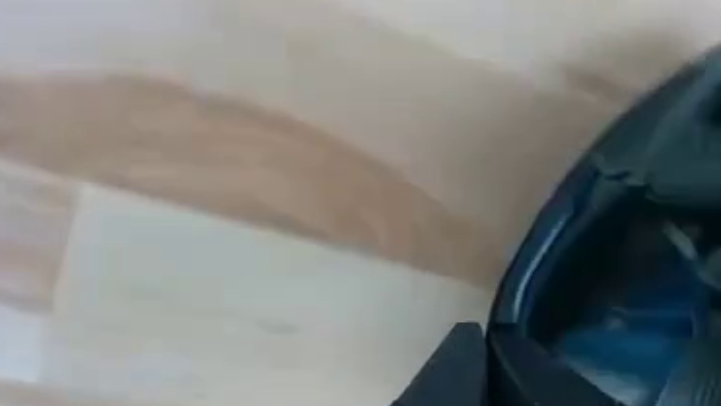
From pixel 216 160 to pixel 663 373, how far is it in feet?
0.329

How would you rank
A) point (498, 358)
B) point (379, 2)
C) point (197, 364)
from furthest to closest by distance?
point (197, 364) → point (379, 2) → point (498, 358)

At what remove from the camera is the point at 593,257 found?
0.117m

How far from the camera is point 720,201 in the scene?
122 mm

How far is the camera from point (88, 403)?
13.7cm

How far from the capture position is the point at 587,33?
4.67 inches

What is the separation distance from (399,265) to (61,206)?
0.210 feet

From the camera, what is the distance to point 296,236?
128 millimetres

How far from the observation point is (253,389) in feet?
0.460

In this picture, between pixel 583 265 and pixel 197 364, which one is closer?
pixel 583 265

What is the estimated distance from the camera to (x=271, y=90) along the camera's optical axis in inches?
4.61

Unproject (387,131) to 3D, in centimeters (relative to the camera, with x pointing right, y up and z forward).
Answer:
(0.6, 1.4, 12.2)

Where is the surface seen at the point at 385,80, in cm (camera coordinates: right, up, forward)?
(0.5, 2.2, 11.8)

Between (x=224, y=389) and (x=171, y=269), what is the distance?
3.1 cm

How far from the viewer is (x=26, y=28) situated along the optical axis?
0.110 metres

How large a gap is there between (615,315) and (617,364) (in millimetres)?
10

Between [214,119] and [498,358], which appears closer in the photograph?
[498,358]

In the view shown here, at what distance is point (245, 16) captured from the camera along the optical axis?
0.369 feet

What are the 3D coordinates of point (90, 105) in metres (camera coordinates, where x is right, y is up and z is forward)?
(-0.045, 0.016, 0.115)

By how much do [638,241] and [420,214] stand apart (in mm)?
44

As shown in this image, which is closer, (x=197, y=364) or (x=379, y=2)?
(x=379, y=2)

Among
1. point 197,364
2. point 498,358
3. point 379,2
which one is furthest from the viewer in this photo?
point 197,364

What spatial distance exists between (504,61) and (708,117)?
43 mm
